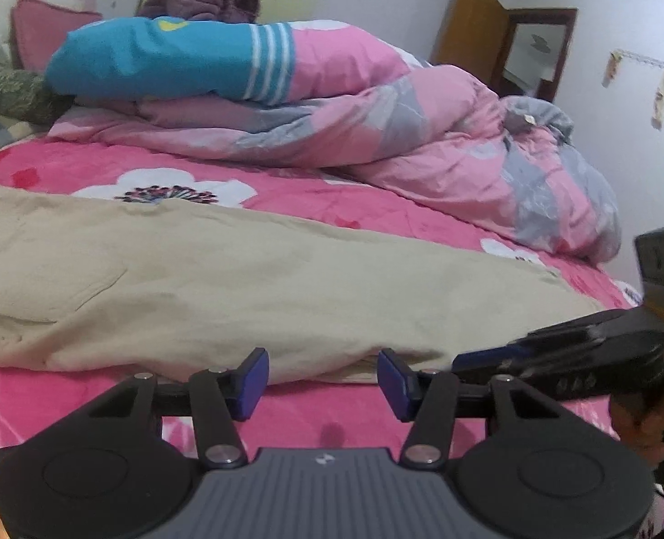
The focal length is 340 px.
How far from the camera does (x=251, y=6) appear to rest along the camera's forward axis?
763 mm

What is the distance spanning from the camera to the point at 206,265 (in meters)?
0.248

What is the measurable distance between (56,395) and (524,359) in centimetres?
26.9

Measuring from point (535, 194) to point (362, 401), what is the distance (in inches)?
27.15

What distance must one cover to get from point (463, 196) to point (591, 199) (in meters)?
0.454

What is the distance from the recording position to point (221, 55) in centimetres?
43.4

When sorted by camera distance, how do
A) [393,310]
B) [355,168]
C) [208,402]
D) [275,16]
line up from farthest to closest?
[275,16]
[355,168]
[393,310]
[208,402]

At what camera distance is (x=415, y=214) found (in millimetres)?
584

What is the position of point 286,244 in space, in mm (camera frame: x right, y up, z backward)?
(-44, 24, -326)

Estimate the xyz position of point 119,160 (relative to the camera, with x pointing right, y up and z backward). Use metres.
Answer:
(-0.316, 0.166, -0.414)

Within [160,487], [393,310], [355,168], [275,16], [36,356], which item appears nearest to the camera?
[160,487]

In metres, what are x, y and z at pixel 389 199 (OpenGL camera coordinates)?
(0.106, 0.130, -0.609)

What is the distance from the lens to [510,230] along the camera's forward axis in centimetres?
65.3

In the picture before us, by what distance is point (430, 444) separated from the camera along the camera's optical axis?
0.062 metres

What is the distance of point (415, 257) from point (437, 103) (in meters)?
0.457

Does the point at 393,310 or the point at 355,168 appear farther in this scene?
the point at 355,168

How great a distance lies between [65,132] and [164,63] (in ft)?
0.691

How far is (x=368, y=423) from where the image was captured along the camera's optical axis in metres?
0.186

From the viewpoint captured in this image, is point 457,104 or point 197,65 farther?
point 457,104

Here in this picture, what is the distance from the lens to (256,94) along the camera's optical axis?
500 mm

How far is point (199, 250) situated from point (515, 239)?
64.1 cm

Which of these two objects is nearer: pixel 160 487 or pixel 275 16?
pixel 160 487

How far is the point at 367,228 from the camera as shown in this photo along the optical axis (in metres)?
0.467
